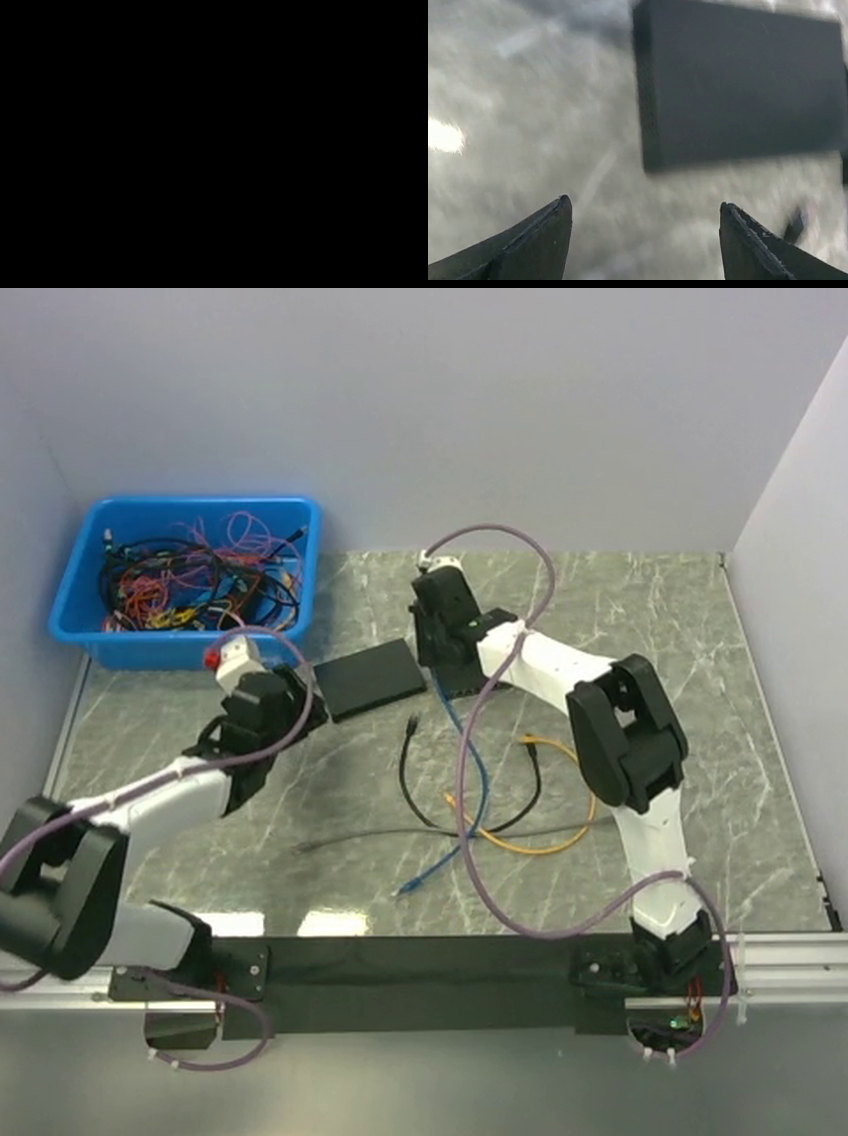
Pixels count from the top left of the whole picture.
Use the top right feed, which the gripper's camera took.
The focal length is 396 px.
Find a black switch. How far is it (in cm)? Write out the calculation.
Pixel: (742, 81)
Endpoints: (738, 6), (749, 158)
Size in the image = √((749 − 738)² + (158 − 6)²) = 152 px
Real size ≈ 9.3 cm
Distance from the camera = focal length × real size ÷ size in the image = 396 × 9.3 ÷ 152 = 24.2 cm
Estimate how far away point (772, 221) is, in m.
0.279
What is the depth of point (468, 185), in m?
0.188
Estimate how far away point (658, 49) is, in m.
0.213
